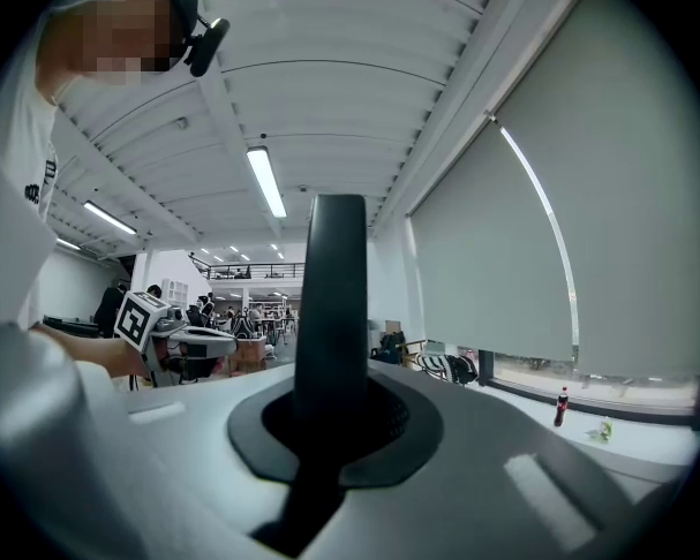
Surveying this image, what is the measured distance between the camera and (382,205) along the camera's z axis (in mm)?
2833

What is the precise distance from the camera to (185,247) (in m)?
3.04

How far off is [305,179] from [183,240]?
127.51 inches

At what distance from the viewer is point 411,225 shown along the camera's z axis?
2531 mm

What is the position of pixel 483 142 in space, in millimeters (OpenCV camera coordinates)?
(1151, -1160, 1023)

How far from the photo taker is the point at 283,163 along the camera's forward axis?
174.6 centimetres

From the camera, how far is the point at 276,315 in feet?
16.01

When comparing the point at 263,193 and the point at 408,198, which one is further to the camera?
the point at 408,198

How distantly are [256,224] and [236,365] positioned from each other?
2715 millimetres

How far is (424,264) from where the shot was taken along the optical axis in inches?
88.25

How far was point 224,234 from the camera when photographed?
319.2cm

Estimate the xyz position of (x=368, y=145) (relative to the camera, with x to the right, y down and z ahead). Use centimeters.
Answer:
(21.6, -149.8, 164.2)

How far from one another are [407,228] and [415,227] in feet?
0.54

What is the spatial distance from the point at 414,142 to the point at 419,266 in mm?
1601

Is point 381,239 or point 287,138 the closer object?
point 287,138

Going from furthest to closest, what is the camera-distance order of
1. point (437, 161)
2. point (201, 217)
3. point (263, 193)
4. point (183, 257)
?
point (183, 257) → point (201, 217) → point (263, 193) → point (437, 161)

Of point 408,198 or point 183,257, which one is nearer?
point 408,198

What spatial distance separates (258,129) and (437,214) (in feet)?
7.07

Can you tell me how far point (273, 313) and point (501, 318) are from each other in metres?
5.14

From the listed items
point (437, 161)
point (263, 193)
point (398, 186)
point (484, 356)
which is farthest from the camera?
point (398, 186)

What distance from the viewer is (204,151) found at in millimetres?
1307

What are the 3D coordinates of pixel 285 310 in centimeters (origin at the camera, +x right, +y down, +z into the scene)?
(-192.6, 92.2, 495.8)

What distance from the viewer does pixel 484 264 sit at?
4.178 ft
